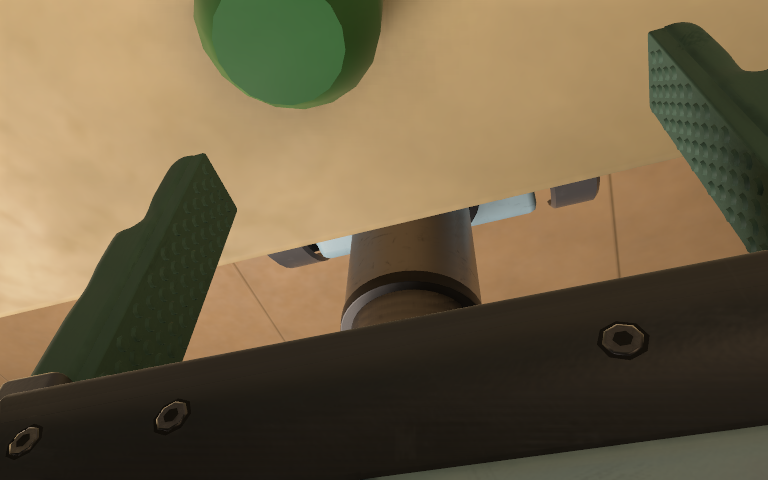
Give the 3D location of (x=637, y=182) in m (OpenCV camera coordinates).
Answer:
(0.547, -0.124, 1.269)

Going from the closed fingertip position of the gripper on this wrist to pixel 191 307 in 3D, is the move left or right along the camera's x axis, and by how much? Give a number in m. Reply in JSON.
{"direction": "left", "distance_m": 0.052}

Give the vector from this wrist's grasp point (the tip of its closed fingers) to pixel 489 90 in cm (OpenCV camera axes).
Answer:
(3.7, -3.8, 10.8)

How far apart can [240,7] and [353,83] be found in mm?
49

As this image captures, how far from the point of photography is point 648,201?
4.266 ft

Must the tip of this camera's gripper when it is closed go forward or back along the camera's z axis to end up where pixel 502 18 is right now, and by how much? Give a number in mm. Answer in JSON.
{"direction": "forward", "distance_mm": 88}

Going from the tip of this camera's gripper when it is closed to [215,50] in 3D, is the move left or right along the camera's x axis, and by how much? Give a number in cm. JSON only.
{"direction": "left", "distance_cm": 6.5}

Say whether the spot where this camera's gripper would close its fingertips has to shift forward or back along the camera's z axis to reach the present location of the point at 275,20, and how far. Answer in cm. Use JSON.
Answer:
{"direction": "forward", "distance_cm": 3.9}

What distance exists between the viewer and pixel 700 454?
0.154 feet

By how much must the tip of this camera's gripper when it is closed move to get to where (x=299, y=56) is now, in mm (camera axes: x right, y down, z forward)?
(-37, -33, 47)

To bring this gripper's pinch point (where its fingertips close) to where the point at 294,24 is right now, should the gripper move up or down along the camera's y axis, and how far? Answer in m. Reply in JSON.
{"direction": "up", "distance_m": 0.042}

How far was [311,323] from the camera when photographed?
159.2 centimetres

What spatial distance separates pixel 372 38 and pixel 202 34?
0.059m

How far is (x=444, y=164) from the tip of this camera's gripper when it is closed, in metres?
0.135

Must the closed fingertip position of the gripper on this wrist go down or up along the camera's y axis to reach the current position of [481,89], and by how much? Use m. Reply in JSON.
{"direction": "up", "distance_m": 0.038}

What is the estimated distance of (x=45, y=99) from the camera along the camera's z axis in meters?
0.267

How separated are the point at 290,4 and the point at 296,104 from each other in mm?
35

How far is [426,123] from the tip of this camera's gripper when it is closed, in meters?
0.123

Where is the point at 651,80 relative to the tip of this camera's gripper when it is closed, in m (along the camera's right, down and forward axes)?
(0.052, -0.009, -0.015)

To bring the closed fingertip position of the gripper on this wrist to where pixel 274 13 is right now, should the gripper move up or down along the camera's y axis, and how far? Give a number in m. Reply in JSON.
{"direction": "up", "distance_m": 0.044}
